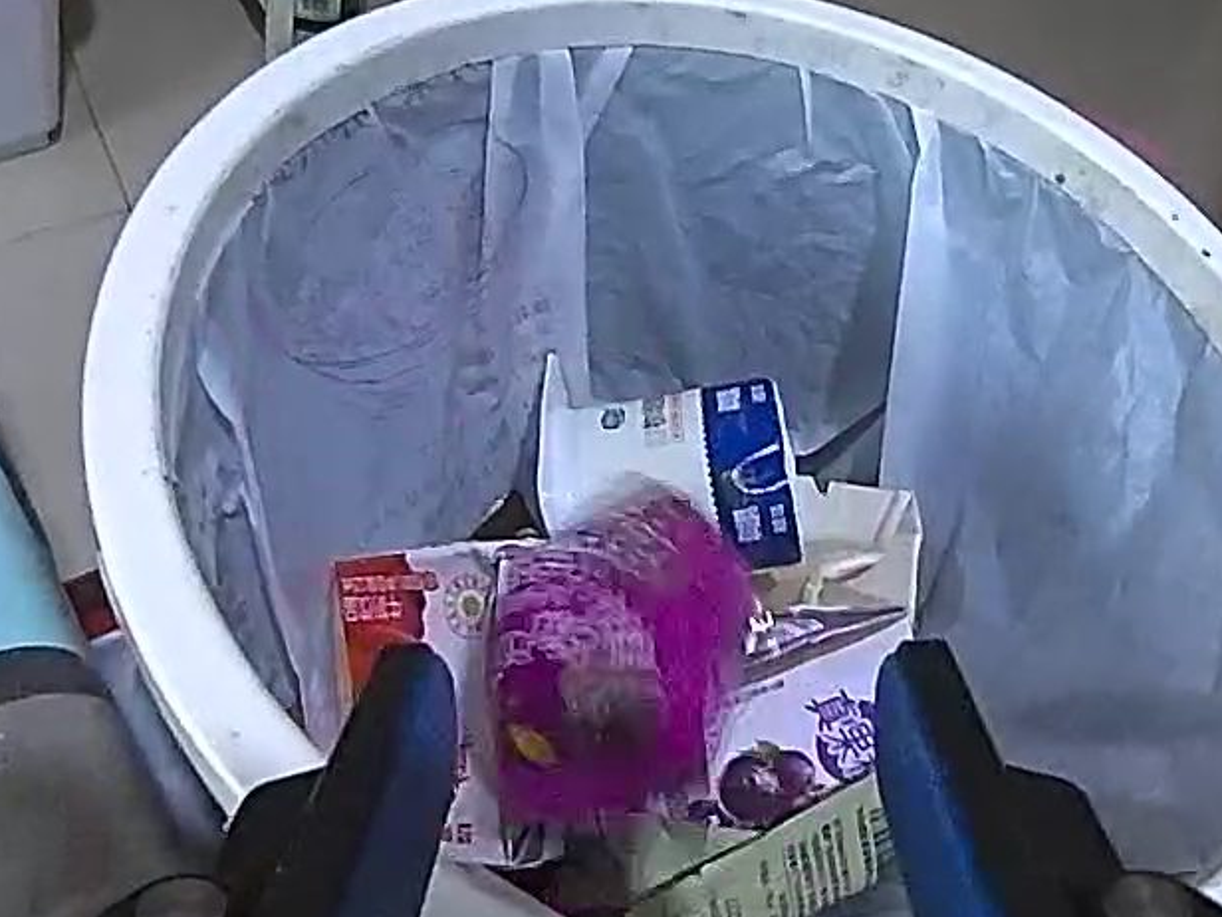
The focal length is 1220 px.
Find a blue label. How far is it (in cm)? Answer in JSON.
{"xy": [731, 447], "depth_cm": 30.0}
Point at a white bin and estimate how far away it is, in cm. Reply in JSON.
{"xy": [120, 358], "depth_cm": 17.3}
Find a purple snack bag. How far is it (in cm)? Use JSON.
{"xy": [611, 655], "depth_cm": 23.2}
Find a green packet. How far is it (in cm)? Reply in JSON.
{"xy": [770, 884], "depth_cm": 21.6}
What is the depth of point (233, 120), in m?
0.215
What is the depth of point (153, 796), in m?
0.143
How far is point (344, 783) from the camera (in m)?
0.093
